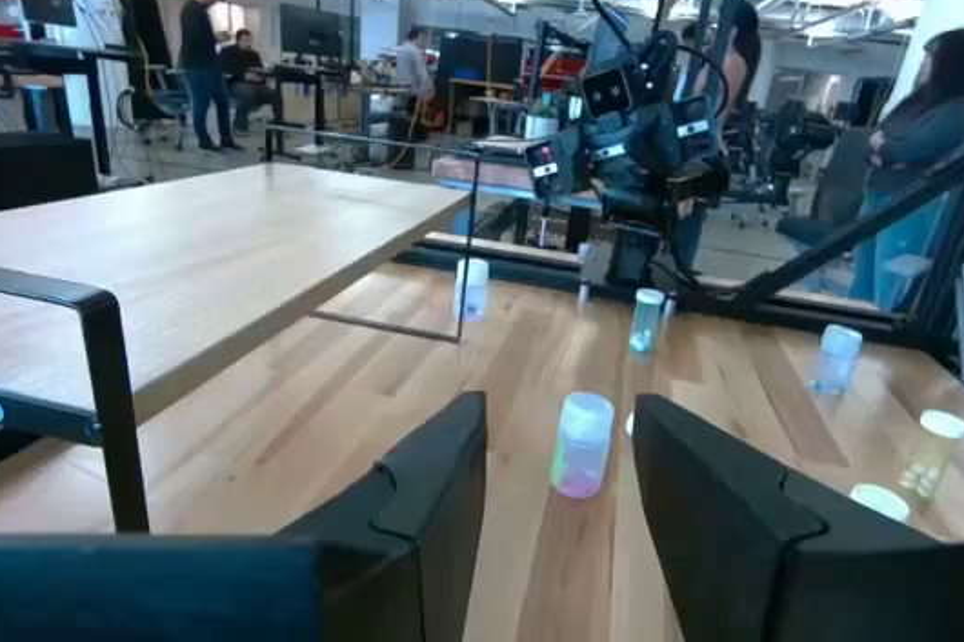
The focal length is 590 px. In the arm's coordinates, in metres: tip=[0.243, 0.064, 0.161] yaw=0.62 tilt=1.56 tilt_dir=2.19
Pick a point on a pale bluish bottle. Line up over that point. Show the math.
Pale bluish bottle: at (588, 411)
Where the gripper would land: below the picture
Error right in the picture ~ 0.046 m
Error up in the picture ~ 0.221 m
Picture right, in the arm's axes = (cos(yaw), sin(yaw)) = (cos(0.62), sin(0.62)) = (0.814, 0.581)
Picture up, in the arm's axes = (-sin(yaw), cos(yaw)) = (-0.581, 0.814)
Move = error right * picture right + error up * picture up = 0.046 * (0.814, 0.581) + 0.221 * (-0.581, 0.814) = (-0.091, 0.207) m
Goal = tip + move = (0.243, 0.064) + (-0.091, 0.207) = (0.152, 0.271) m
Distance to move = sqrt((-0.091)**2 + 0.207**2) = 0.226 m
Lined up to begin with (within 0.02 m)? 0.226 >= 0.02, so no
